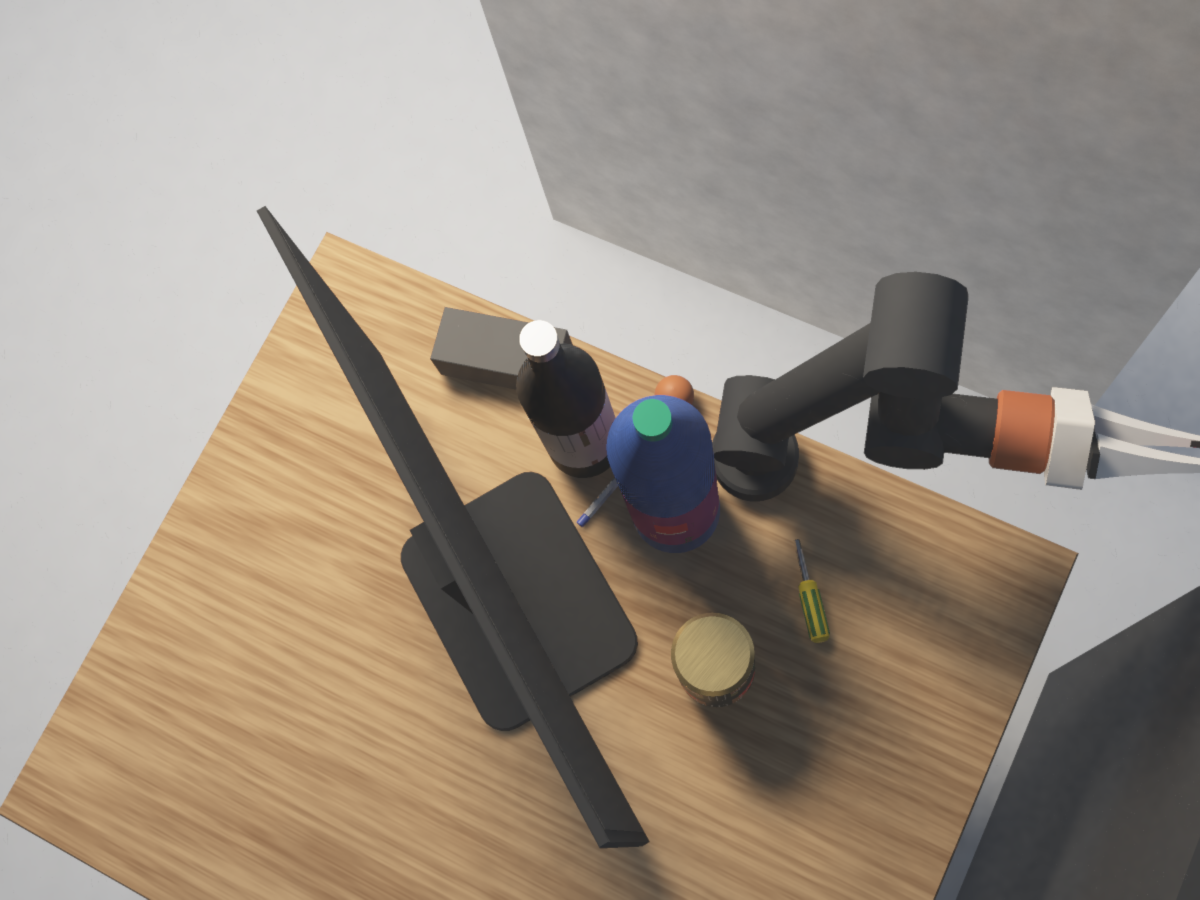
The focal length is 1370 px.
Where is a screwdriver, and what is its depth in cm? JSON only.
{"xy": [811, 602], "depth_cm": 130.3}
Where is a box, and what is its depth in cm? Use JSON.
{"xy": [481, 347], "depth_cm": 137.8}
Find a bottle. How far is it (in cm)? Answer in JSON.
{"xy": [666, 472], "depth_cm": 110.8}
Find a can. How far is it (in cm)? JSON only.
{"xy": [714, 659], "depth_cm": 120.8}
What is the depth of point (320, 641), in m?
1.366
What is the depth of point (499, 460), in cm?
139.7
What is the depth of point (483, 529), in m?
1.369
